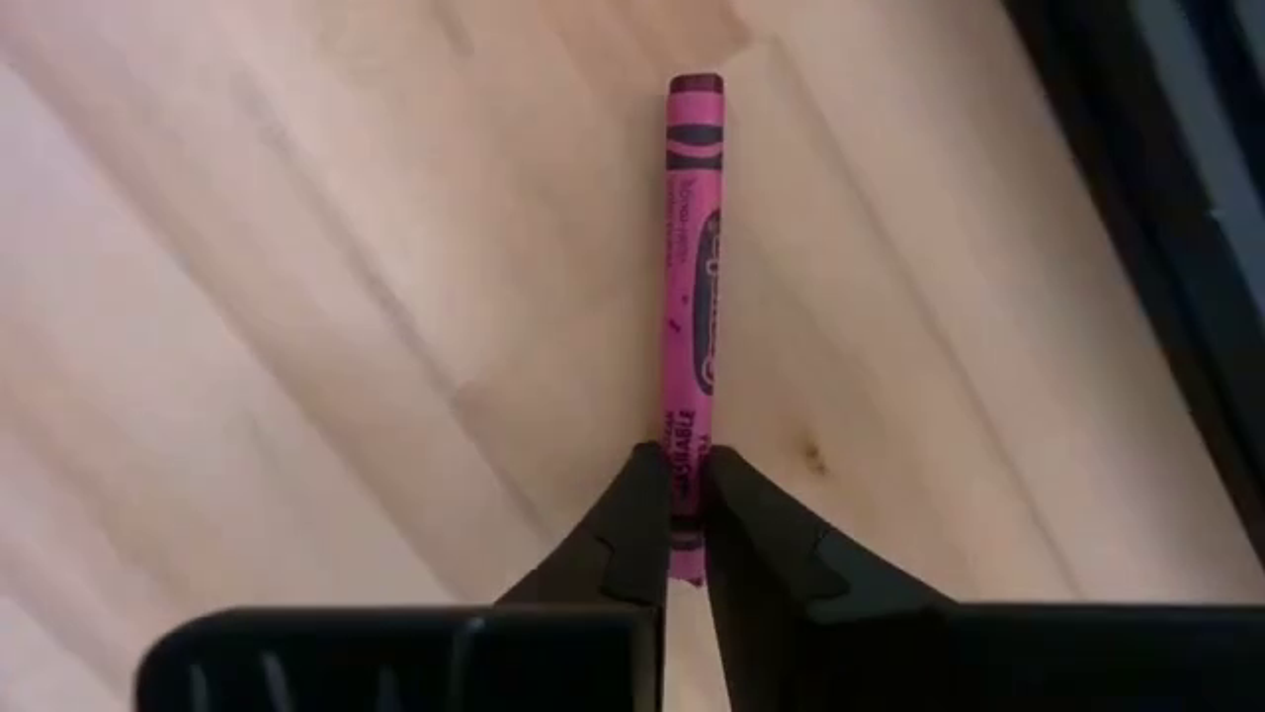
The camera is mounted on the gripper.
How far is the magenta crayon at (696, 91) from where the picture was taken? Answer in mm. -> 92
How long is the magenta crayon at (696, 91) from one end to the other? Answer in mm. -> 76
